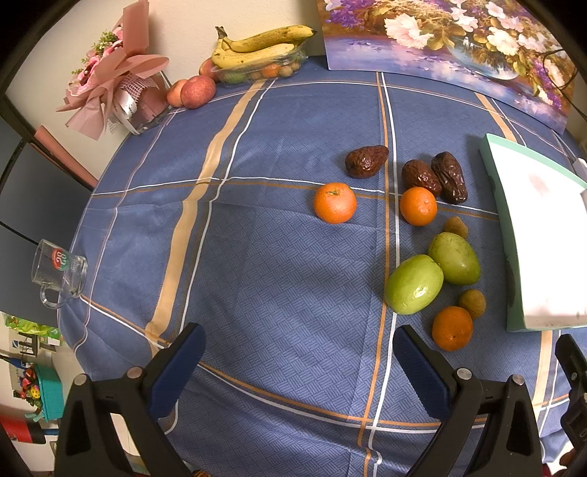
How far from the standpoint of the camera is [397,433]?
132mm

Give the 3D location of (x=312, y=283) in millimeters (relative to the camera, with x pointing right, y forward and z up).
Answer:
(13, 194, -22)

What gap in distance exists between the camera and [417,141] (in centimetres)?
21.8

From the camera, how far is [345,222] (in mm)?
206

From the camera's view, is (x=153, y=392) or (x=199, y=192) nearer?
(x=153, y=392)

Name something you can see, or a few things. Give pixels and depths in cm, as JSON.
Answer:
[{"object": "blue plaid-clothed tabletop", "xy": [256, 257], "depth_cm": 21.2}]

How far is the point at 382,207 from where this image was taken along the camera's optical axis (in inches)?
7.99

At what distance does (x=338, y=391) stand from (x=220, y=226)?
7.83 inches

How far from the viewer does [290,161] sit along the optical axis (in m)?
0.244

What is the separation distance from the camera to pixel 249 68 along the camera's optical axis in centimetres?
30.9

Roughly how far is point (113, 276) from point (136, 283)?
6.7cm

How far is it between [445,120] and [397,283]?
0.259 m

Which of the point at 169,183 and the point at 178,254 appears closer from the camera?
the point at 178,254

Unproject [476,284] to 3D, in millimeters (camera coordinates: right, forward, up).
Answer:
(167, 159, -25)

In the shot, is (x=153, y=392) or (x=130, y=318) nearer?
(x=153, y=392)

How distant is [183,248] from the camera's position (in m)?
0.236

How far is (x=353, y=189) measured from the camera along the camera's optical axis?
0.216m

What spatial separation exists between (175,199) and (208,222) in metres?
0.080
